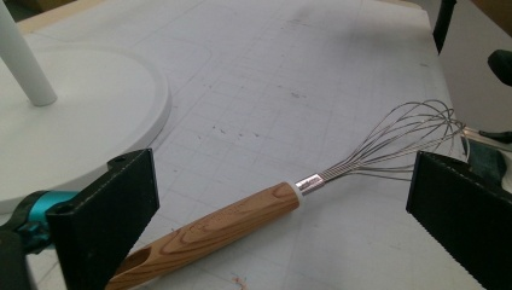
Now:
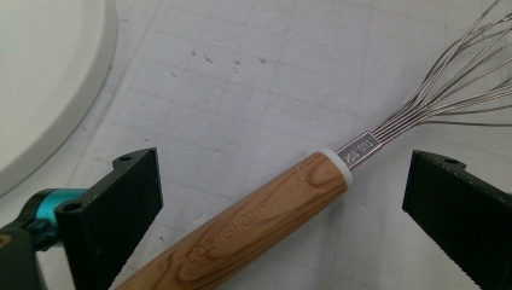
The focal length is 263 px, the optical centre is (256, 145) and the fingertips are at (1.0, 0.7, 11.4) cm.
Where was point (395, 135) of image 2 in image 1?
[333, 177]
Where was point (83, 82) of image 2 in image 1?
[145, 134]
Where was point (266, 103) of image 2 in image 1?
[255, 158]
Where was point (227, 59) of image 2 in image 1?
[234, 132]
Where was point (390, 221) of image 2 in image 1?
[335, 239]
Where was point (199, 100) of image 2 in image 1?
[213, 153]
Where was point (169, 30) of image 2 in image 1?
[201, 114]
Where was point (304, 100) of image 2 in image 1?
[281, 159]
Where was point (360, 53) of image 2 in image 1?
[321, 137]
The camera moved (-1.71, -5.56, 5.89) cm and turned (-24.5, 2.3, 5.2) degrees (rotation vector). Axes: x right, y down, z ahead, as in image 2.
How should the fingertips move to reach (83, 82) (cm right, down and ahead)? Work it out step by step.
In image 1: (145, 134)
Lens distortion: small
Corrected for the turn = (145, 134) rotated by (24.5, -2.3, -5.2) degrees = (113, 23)
Disparity in y = 23 − 82 = -59 px
Pixels from centre = 23 − 145 = -122 px
Depth = (focal length × move down − pixels from centre × move ahead) ÷ disparity = (263 × (-5.56) − (-122) × 5.89) ÷ (-59) = (-1462.28 − (-718.58)) ÷ (-59) = -743.7 ÷ (-59) = 12.6 cm
Right of the camera = (x − centre x) × depth ÷ focal length = (83 − 256) × 12.6 ÷ 263 = -8.3 cm
Down from the camera = (y − centre y) × depth ÷ focal length = (82 − 145) × 12.6 ÷ 263 = -3.0 cm
From the fingertips = (right, down, depth) − fingertips = (-8.3, -3.0, 12.6) − (1.0, 0.7, 11.4) = (-9.3, -3.7, 1.2) cm
If I closed now, would that point be between the fingertips? no
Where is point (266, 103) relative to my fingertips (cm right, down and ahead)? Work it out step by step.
In image 1: (255, 158)
Lens distortion: small
Corrected for the turn = (255, 158) rotated by (24.5, -2.3, -5.2) degrees = (240, 41)
Disparity in y = 41 − 103 = -62 px
Pixels from centre = 41 − 145 = -104 px
Depth = (focal length × move down − pixels from centre × move ahead) ÷ disparity = (263 × (-5.56) − (-104) × 5.89) ÷ (-62) = (-1462.28 − (-612.56)) ÷ (-62) = -849.72 ÷ (-62) = 13.7 cm
Right of the camera = (x − centre x) × depth ÷ focal length = (266 − 256) × 13.7 ÷ 263 = 0.5 cm
Down from the camera = (y − centre y) × depth ÷ focal length = (103 − 145) × 13.7 ÷ 263 = -2.2 cm
From the fingertips = (right, down, depth) − fingertips = (0.5, -2.2, 13.7) − (1.0, 0.7, 11.4) = (-0.5, -2.9, 2.3) cm
If I closed now, would that point be between the fingertips? no
